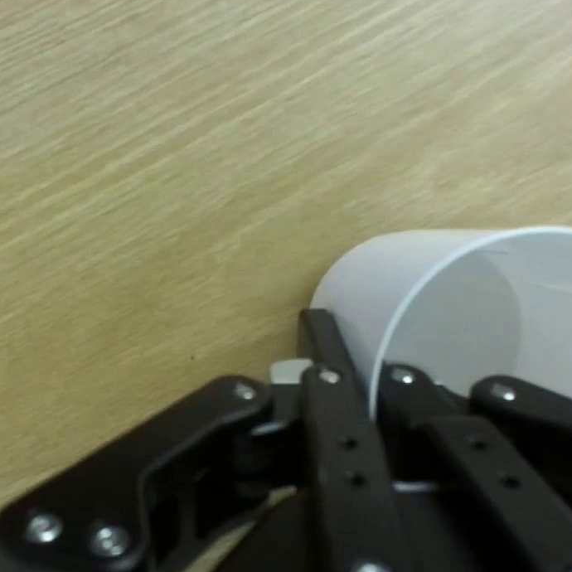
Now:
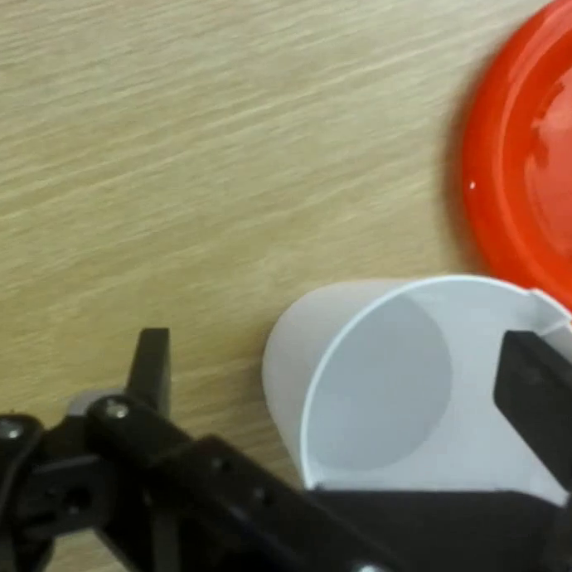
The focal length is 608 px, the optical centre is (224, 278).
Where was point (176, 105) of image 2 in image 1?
[304, 24]
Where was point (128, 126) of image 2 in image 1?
[259, 54]
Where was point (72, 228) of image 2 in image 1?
[221, 166]
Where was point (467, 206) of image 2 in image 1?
out of view
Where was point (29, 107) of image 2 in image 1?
[160, 53]
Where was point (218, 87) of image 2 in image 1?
out of view
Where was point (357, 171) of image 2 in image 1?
[501, 57]
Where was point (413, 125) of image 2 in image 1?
out of view
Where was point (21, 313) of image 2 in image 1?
[185, 260]
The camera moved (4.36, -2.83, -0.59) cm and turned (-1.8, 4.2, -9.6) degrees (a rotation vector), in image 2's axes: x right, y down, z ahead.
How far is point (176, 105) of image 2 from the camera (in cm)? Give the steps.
Match in image 1: (304, 24)
Lens distortion: small
Without the rotation = (304, 24) rotated by (1.8, -4.2, 9.6) degrees = (303, 17)
Shift in x = 303 - 176 = 127 px
Pixels from centre = 303 - 224 = 79 px
Depth = (focal length * move right - pixels from centre * move ahead) / shift = (608 * 4.36 - 79 * (-0.59)) / 127 = (2650.88 - (-46.61)) / 127 = 2697.49 / 127 = 21.2 cm
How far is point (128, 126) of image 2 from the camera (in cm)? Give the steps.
Match in image 1: (259, 54)
Lens distortion: small
Without the rotation = (259, 54) rotated by (1.8, -4.2, 9.6) degrees = (254, 38)
Shift in x = 254 - 128 = 126 px
Pixels from centre = 254 - 224 = 30 px
Depth = (focal length * move right - pixels from centre * move ahead) / shift = (608 * 4.36 - 30 * (-0.59)) / 126 = (2650.88 - (-17.7)) / 126 = 2668.58 / 126 = 21.2 cm
